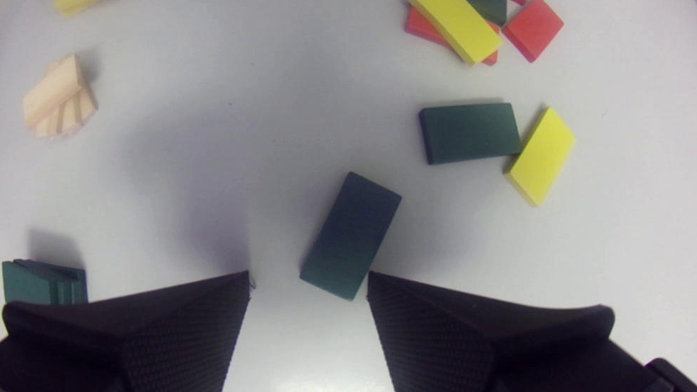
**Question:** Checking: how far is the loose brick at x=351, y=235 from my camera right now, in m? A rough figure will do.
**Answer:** 0.11

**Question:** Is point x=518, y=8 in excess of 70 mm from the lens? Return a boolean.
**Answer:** true

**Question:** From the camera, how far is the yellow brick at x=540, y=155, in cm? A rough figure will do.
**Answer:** 12

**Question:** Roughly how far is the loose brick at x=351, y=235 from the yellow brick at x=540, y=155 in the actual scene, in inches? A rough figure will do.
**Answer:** 3

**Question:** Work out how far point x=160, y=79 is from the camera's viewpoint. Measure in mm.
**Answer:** 116

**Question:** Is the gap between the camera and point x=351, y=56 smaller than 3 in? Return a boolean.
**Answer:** false

